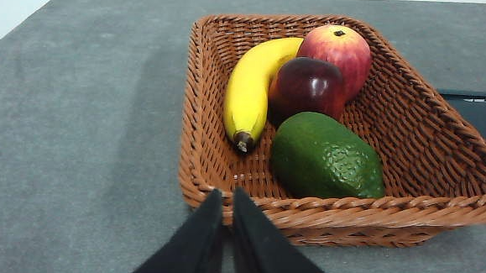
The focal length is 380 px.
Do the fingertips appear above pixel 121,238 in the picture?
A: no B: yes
B
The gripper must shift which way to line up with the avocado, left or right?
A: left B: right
B
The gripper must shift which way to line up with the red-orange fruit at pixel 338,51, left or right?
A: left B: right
B
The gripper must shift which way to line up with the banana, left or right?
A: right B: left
A
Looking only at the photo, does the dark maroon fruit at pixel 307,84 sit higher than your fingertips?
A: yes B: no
A
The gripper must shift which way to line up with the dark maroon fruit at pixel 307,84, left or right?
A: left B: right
B
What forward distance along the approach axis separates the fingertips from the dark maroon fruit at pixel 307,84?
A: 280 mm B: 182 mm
B
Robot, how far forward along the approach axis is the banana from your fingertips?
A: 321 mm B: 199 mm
B
